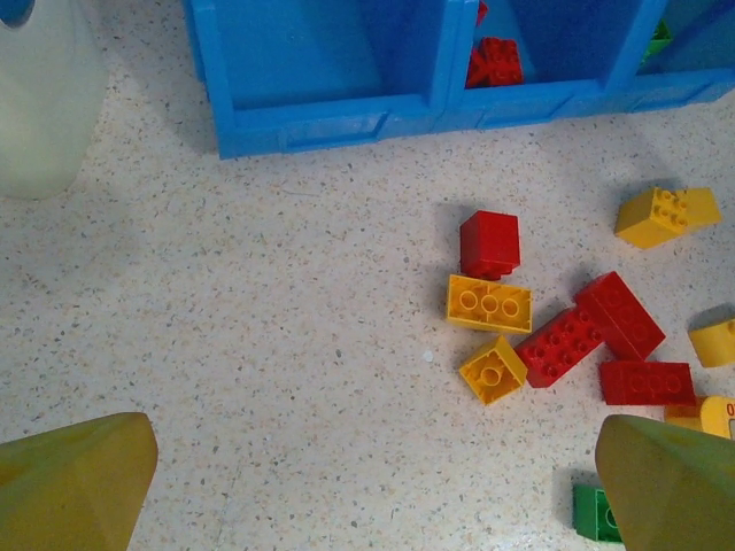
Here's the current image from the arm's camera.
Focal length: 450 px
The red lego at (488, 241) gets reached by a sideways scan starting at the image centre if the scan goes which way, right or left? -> right
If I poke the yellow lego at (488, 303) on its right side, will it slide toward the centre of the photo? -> yes
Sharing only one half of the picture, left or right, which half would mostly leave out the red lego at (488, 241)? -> left
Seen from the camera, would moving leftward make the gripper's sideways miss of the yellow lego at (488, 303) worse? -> yes
